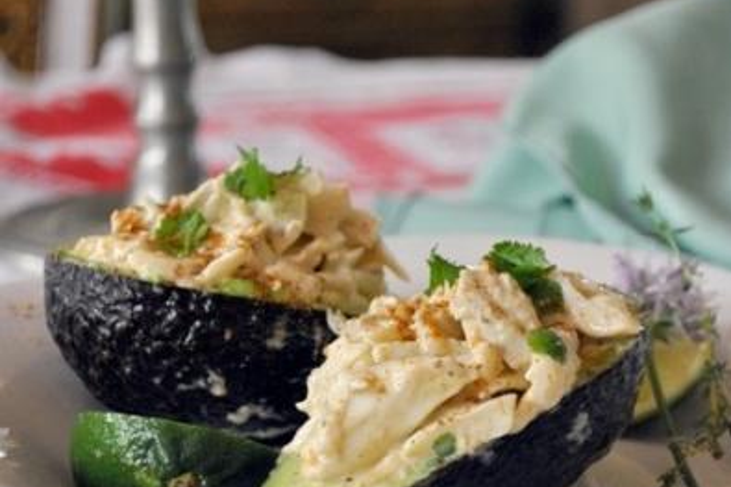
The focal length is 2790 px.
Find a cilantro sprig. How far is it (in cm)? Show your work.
Location: (256, 176)
Edges: (224, 180), (304, 169)
Apparent size = sqrt((304 - 224)^2 + (180 - 169)^2) = 81 px
Real size ≈ 2.3 cm
Depth = focal length * real size / apparent size = 2790 * 2.3 / 81 = 79.2 cm
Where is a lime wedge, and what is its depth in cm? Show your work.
Location: (167, 469)
Edges: (71, 452), (260, 484)
Apparent size = sqrt((260 - 71)^2 + (484 - 452)^2) = 192 px
Real size ≈ 4.8 cm
Depth = focal length * real size / apparent size = 2790 * 4.8 / 192 = 69.8 cm
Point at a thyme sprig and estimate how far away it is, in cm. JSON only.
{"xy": [691, 321], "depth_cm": 83.6}
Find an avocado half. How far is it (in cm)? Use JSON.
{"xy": [480, 471], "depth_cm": 66.7}
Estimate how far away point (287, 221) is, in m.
0.80
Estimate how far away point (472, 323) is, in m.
0.68
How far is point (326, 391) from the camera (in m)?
0.68
